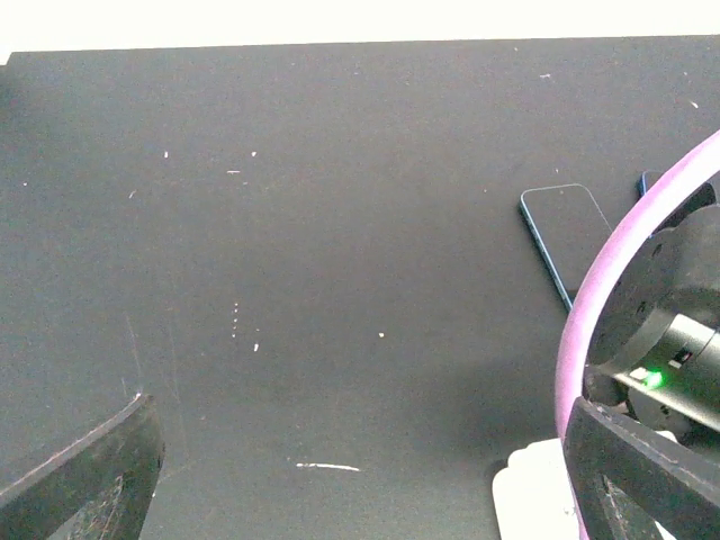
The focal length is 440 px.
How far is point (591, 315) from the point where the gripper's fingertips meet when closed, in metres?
0.07

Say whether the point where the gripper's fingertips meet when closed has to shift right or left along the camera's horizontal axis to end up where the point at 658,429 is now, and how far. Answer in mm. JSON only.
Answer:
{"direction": "right", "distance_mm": 144}

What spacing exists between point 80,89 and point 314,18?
0.28 m

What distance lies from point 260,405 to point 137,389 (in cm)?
9.0

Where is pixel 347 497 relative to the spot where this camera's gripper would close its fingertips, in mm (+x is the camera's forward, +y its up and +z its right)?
(192, -114, -10)

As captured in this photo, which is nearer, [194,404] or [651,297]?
[651,297]

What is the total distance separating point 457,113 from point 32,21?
1.623ft

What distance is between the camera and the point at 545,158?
45.6 centimetres

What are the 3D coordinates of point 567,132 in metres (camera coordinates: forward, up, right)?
(0.479, 0.154, 0.225)

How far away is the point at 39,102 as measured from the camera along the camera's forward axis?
464 millimetres

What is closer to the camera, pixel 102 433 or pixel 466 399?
pixel 102 433

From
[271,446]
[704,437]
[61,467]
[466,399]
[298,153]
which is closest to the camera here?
[61,467]

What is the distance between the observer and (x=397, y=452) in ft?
0.99

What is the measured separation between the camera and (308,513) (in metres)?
0.28

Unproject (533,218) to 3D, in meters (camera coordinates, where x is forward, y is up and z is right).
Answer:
(0.412, 0.051, 0.161)

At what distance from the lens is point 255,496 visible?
0.935ft

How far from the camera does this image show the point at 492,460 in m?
0.30

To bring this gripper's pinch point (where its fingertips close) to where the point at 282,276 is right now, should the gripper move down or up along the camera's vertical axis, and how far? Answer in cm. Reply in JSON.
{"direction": "up", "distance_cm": 3.0}

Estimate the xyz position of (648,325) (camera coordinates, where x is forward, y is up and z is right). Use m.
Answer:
(0.137, -0.017, 0.090)

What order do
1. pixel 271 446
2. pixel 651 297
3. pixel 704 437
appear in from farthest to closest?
pixel 271 446 > pixel 704 437 > pixel 651 297

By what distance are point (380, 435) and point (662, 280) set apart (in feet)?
0.71

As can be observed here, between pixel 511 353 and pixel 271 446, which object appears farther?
pixel 511 353

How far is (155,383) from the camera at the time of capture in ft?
1.05

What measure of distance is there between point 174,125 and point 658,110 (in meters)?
0.54

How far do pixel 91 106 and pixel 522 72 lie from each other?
49.1 centimetres

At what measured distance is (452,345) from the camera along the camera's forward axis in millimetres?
345

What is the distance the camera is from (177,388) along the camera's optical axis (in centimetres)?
31.8
